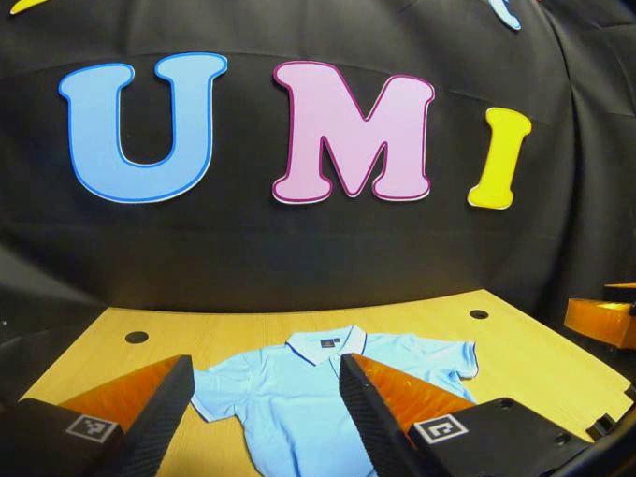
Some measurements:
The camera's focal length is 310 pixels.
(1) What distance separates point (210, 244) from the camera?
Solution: 0.571 metres
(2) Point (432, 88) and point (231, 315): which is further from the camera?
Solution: point (231, 315)
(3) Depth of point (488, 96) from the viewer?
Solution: 0.578 metres
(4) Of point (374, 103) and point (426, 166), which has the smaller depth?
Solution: point (374, 103)
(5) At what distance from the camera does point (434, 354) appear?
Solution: 0.545 metres
